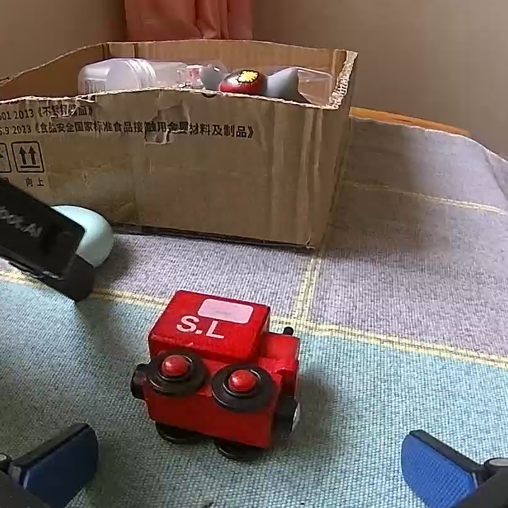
To slide the shallow cardboard box at column 156, row 158 away from the centre of the photo, which side of it should you push on, left or right? Answer: right
Sliding the shallow cardboard box at column 156, row 158 straight sideways out of the frame, which way is the shorter trip, right or left? Answer: left
